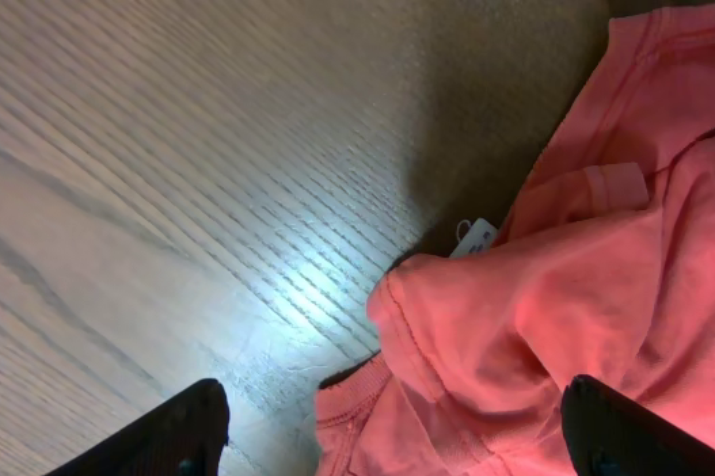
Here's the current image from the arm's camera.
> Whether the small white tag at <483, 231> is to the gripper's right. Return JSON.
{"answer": true}
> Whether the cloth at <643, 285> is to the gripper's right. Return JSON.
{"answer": true}
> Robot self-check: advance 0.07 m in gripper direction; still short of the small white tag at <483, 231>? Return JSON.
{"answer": true}
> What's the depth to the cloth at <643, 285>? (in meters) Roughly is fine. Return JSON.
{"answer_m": 0.14}
